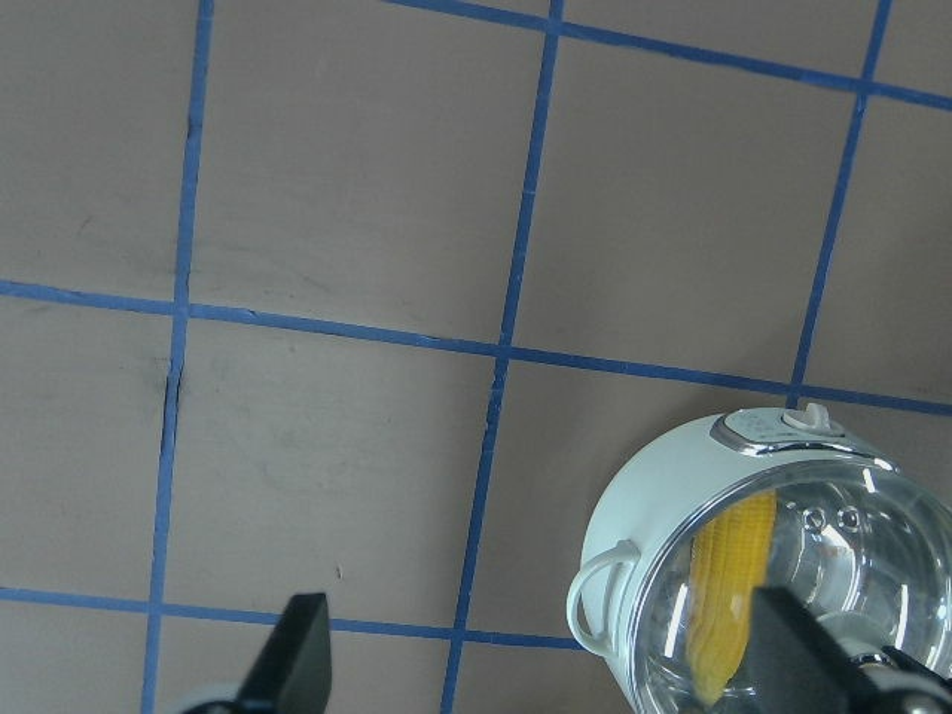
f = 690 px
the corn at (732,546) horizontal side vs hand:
right
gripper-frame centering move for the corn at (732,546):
right: 6.3 inches; down: 4.1 inches
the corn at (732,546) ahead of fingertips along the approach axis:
12.0 inches
